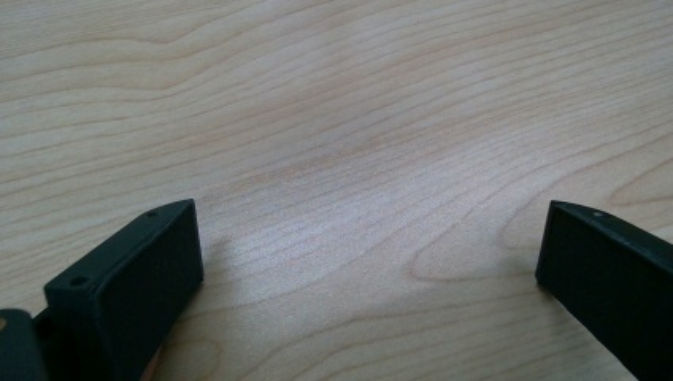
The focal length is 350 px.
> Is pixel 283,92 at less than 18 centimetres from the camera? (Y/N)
Y
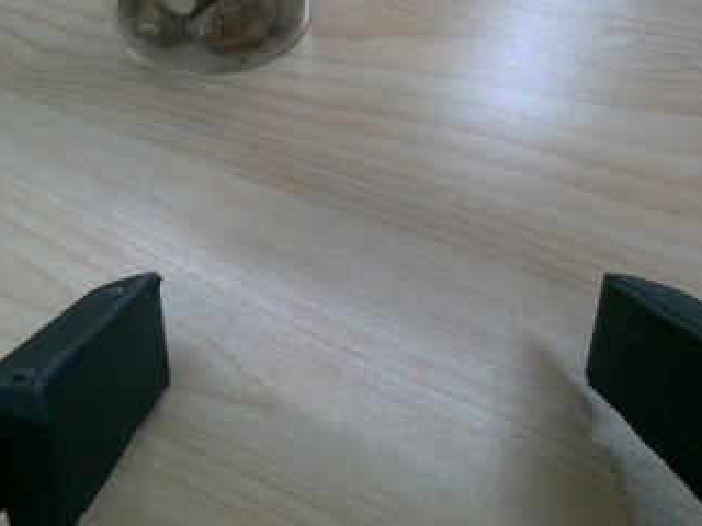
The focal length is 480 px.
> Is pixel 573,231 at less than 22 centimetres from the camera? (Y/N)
Y
